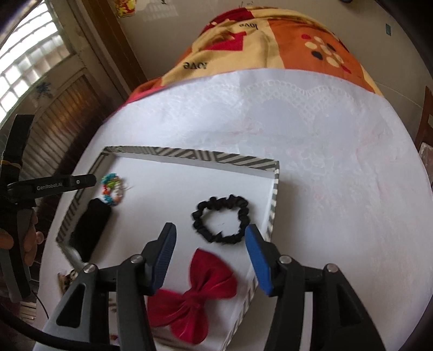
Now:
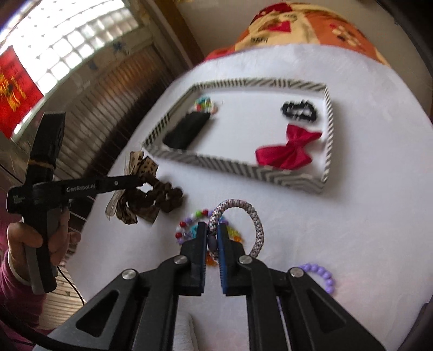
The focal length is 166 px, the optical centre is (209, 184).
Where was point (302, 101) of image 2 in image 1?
[232, 194]
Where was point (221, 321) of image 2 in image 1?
out of view
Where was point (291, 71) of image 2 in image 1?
[228, 124]
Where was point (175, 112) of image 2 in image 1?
[83, 193]
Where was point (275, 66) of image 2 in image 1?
[206, 114]
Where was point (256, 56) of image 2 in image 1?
[184, 95]
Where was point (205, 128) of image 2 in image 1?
[108, 228]
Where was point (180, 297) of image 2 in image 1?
out of view
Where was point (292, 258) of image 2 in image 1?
out of view
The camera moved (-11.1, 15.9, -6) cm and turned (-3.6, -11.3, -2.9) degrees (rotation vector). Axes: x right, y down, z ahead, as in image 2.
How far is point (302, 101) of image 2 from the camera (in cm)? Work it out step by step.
Same point in image 1: (232, 194)
Lens distortion: too large to triangulate
Estimated depth ~ 24.5 cm
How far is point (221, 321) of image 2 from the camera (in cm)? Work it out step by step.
Same point in image 1: out of view, so can't triangulate
Estimated depth ~ 14.5 cm
